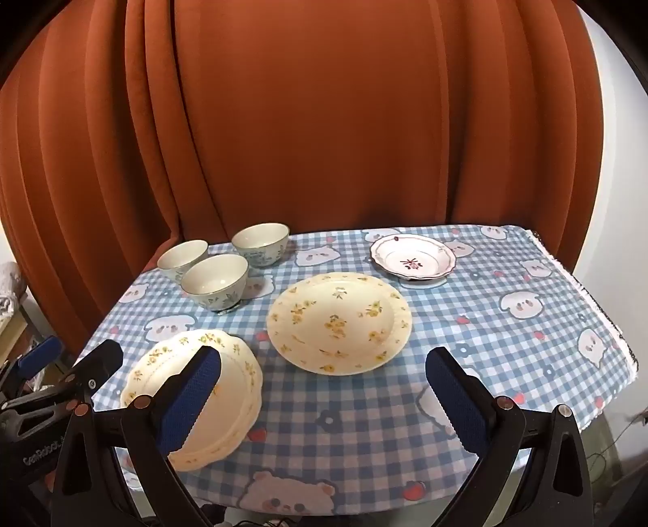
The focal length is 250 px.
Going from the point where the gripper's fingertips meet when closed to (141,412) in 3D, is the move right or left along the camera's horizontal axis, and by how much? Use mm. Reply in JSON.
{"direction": "left", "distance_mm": 60}

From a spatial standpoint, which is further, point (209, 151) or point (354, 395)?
point (209, 151)

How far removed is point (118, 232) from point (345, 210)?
2.149 feet

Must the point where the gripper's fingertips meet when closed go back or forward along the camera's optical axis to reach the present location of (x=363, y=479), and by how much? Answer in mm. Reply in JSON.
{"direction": "forward", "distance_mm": 61}

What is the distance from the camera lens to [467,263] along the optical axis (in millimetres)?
487

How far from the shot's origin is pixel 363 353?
0.30 m

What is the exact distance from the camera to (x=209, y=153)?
1.634ft

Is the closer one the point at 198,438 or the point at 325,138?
the point at 198,438

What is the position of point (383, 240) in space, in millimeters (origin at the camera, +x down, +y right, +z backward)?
(-82, 134, -527)

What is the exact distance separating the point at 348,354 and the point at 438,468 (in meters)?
0.19

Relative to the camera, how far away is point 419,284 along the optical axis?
1.453 ft

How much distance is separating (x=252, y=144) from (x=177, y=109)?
8.38 inches

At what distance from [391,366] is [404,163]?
461mm

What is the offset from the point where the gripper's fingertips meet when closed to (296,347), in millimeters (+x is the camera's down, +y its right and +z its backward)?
(51, -34, -178)

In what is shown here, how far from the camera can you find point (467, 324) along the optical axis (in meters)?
0.35

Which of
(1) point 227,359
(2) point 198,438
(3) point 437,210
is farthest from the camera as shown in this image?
(3) point 437,210

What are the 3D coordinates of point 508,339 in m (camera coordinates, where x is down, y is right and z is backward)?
(0.097, 0.295, -0.307)

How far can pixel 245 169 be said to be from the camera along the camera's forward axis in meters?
0.54

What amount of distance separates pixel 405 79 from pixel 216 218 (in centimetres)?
58.0

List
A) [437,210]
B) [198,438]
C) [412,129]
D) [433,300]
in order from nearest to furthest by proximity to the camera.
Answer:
1. [198,438]
2. [433,300]
3. [412,129]
4. [437,210]

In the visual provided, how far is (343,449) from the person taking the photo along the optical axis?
22.2 centimetres

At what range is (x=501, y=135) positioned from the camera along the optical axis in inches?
17.75

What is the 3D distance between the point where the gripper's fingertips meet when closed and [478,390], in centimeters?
8.1

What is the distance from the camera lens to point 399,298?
36.5 cm

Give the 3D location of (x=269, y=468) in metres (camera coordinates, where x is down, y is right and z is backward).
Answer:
(0.203, -0.056, -0.206)

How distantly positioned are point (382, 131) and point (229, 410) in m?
0.59
